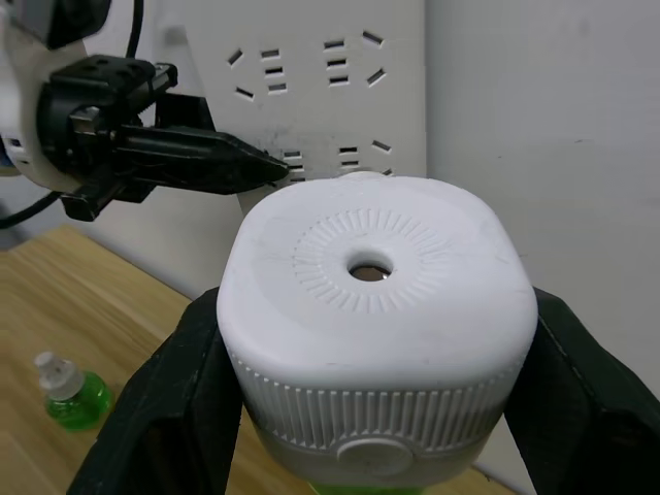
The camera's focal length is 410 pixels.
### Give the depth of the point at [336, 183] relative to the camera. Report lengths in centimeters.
9.8 centimeters from the camera.

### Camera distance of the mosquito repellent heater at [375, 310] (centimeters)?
Approximately 6.8 centimeters.

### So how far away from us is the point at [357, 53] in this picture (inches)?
Looks like 6.3 inches.

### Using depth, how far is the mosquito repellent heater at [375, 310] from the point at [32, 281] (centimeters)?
Approximately 56.7 centimeters.

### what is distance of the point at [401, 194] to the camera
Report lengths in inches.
The point at [401, 194] sits about 3.7 inches away.

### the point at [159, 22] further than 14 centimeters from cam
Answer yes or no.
yes

